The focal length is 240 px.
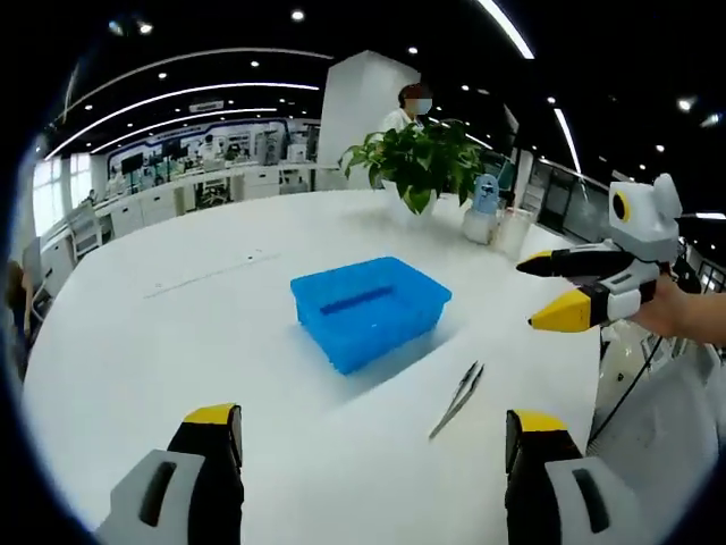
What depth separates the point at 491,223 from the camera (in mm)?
616

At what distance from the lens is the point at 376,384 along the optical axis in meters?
0.233

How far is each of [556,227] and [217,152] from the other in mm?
7623

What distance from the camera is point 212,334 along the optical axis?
253 millimetres

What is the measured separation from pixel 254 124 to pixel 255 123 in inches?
1.34

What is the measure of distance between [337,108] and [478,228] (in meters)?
3.092

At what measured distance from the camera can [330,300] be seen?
0.319m

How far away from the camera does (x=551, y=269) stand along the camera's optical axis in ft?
0.589

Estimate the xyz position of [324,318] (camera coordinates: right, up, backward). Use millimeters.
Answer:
(-63, -36, -303)

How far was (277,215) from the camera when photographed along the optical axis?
2.218 feet

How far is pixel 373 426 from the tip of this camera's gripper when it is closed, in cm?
10.1

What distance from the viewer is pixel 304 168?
265.0 cm

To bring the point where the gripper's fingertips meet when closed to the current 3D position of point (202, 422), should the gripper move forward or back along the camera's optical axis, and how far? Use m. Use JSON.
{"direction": "back", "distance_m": 0.047}

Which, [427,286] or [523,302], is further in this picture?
[523,302]

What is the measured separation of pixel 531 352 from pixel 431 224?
0.551 m

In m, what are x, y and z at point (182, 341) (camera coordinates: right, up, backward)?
(-0.250, -0.066, -0.232)

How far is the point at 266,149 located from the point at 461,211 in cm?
271.6

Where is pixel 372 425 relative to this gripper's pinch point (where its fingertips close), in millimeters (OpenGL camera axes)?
(-4, -64, -77)

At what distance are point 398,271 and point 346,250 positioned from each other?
0.176 metres

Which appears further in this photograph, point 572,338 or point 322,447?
point 572,338

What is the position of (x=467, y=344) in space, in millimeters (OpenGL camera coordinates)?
(126, -72, -295)

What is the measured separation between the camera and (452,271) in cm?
46.9

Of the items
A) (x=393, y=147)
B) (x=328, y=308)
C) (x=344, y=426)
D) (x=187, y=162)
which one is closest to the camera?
(x=344, y=426)

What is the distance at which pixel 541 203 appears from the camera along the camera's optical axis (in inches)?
172.28

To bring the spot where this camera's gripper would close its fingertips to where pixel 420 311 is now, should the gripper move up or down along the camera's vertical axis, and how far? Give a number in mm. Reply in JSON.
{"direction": "up", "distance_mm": 34}

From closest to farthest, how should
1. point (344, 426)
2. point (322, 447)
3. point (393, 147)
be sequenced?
point (322, 447), point (344, 426), point (393, 147)

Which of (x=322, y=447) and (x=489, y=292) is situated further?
(x=489, y=292)
